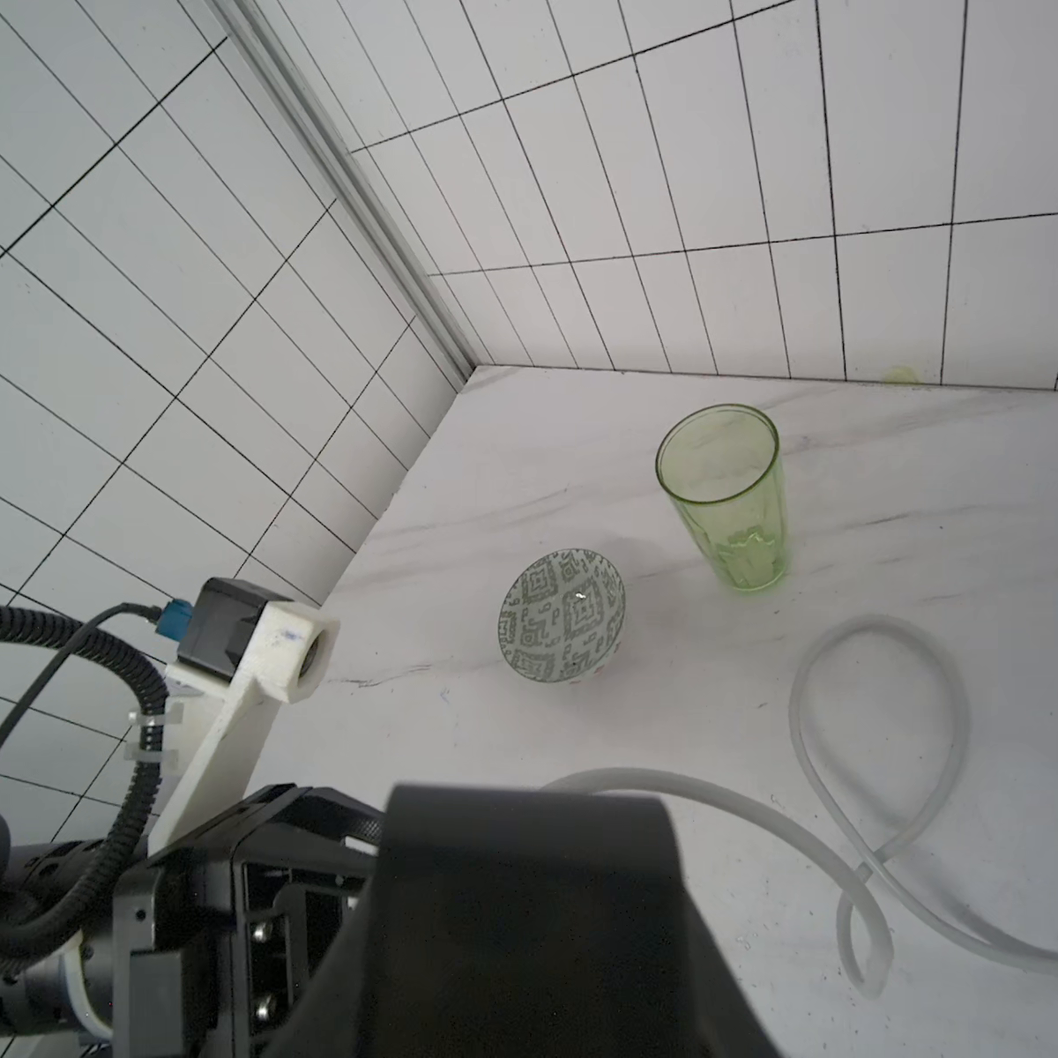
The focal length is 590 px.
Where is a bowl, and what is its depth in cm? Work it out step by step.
Position in the image: (561, 611)
Endpoints: (499, 615), (623, 615)
Apparent span = 623 - 499 = 124 px
Physical span: about 11.1 cm
Depth = focal length * physical span / apparent span = 590 * 11.1 / 124 = 52.8 cm
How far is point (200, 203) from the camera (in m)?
0.60
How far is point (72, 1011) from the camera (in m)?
0.19
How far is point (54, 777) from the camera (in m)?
0.59
